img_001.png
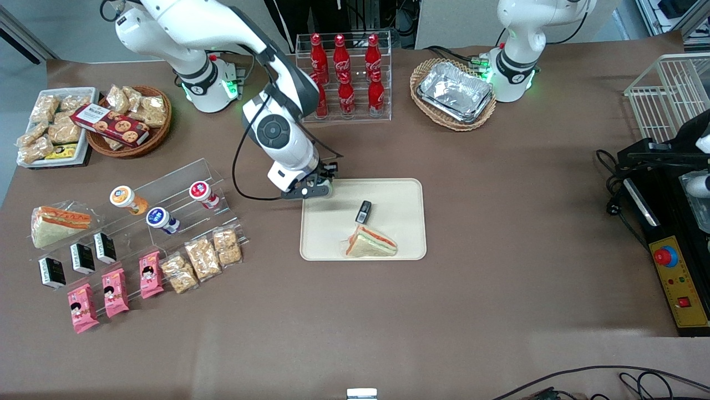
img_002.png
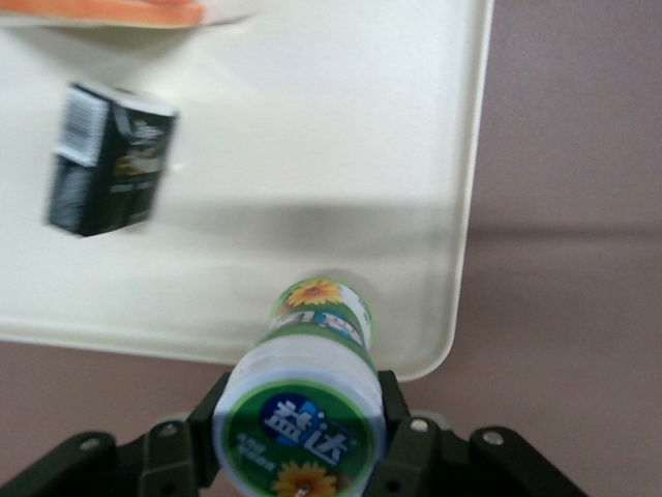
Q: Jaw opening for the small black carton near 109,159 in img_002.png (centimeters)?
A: 6 centimetres.
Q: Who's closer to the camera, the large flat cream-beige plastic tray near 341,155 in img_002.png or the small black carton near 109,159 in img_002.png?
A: The small black carton.
